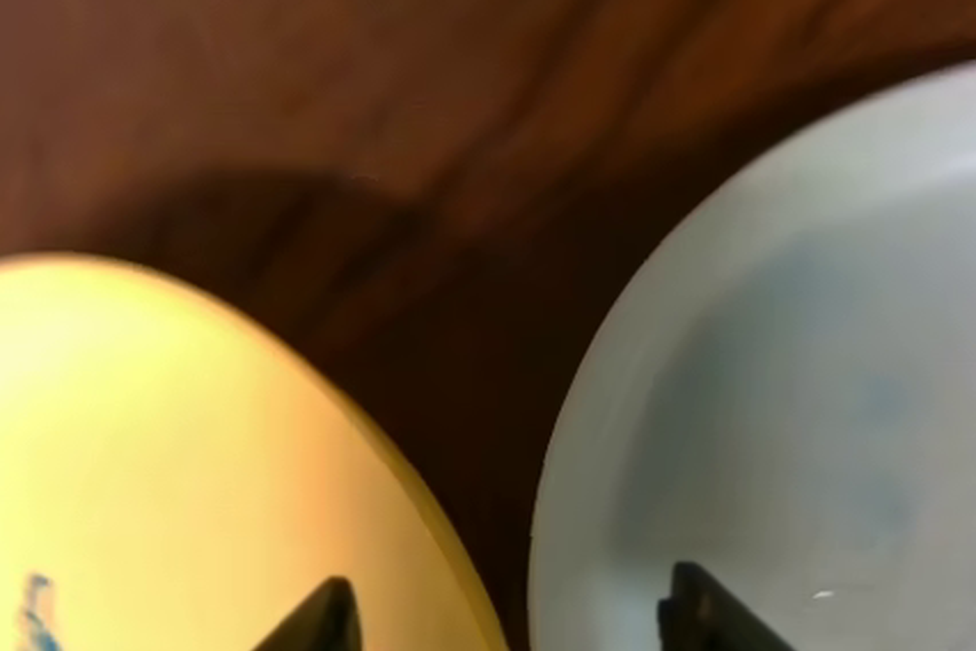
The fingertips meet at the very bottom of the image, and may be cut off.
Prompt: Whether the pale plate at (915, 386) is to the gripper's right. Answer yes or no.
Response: Yes

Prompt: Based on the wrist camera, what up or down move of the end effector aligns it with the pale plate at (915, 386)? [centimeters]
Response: up by 0.9

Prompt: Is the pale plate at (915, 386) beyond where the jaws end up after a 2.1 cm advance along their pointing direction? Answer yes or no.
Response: Yes

